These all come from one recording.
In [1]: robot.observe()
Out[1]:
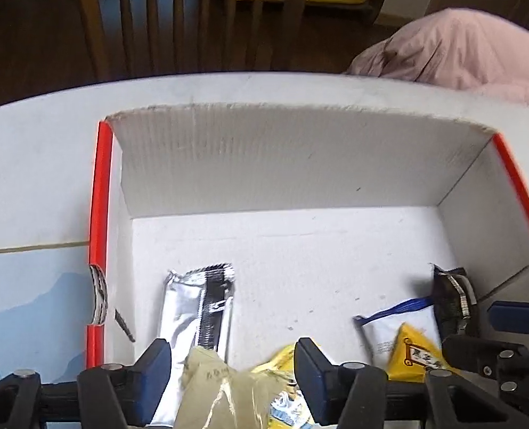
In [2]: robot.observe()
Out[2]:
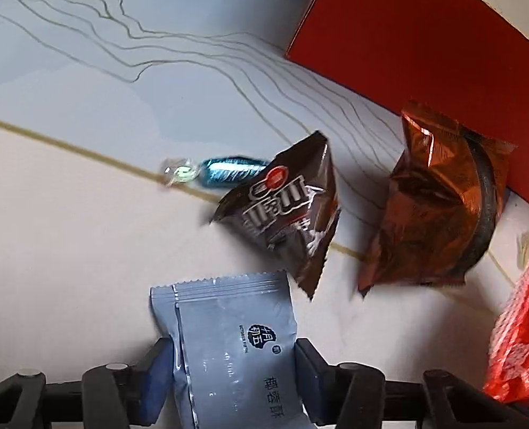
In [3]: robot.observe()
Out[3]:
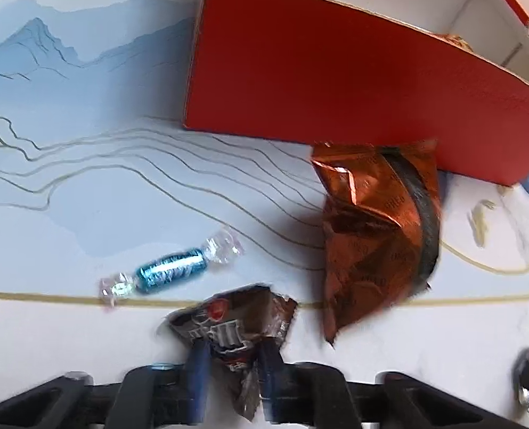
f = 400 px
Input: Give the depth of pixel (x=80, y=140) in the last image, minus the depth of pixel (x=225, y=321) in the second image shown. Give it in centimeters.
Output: 6.2 cm.
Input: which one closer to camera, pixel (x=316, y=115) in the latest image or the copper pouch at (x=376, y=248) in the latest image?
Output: The copper pouch at (x=376, y=248) in the latest image.
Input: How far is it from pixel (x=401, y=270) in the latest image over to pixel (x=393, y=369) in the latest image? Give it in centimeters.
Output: 6.3 cm.
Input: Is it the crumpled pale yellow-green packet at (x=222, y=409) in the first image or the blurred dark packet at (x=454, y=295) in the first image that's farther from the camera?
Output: The blurred dark packet.
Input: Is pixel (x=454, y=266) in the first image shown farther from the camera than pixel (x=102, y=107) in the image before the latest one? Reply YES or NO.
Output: YES.
